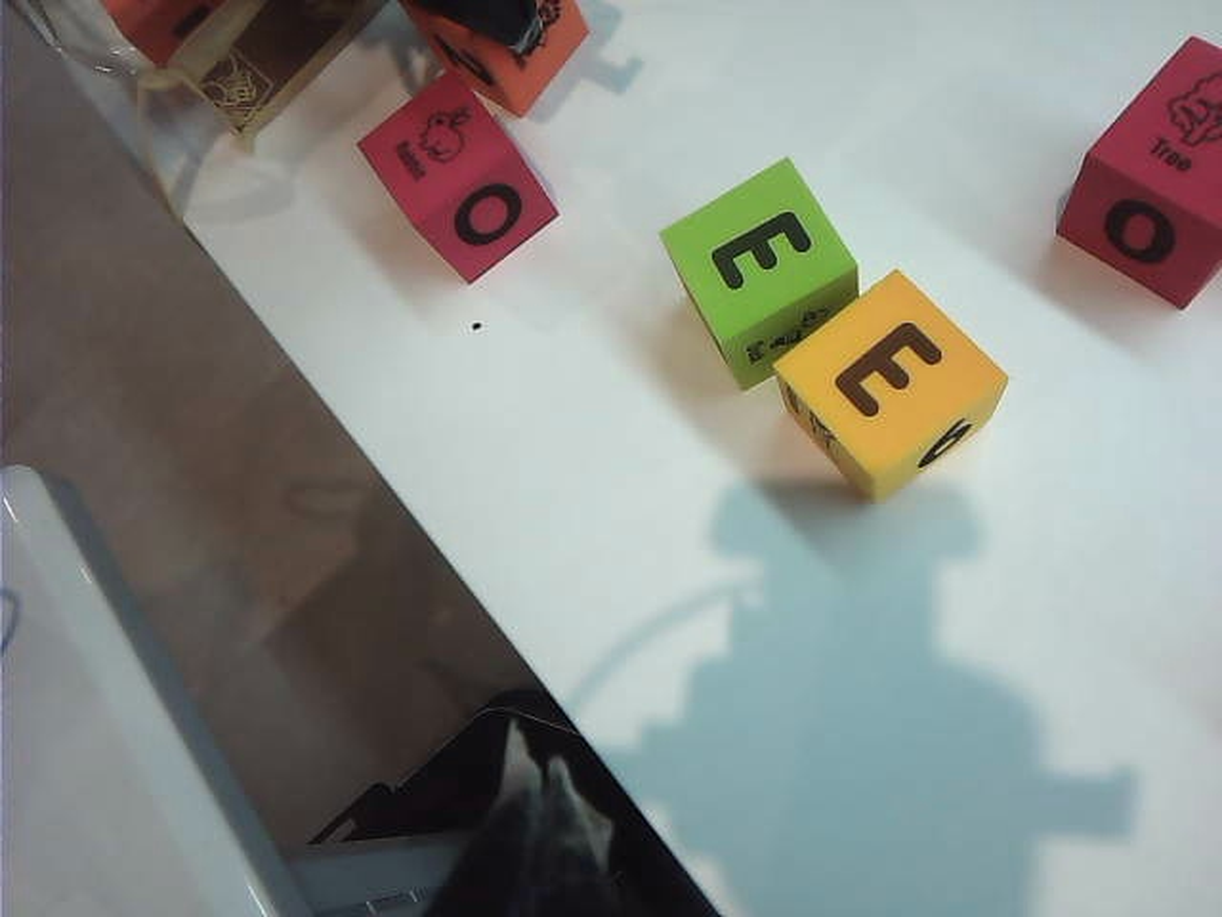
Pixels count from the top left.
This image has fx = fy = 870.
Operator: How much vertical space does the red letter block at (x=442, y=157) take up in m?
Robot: 0.051 metres
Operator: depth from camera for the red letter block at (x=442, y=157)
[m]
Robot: 0.340 metres
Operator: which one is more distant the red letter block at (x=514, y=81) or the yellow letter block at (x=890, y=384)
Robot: the red letter block
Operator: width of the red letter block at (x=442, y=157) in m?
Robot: 0.049 metres
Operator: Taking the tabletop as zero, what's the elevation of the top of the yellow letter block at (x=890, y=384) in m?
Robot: 0.050 metres
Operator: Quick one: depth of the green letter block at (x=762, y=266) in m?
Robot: 0.291 metres
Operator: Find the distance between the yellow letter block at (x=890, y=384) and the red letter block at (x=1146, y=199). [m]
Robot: 0.097 metres
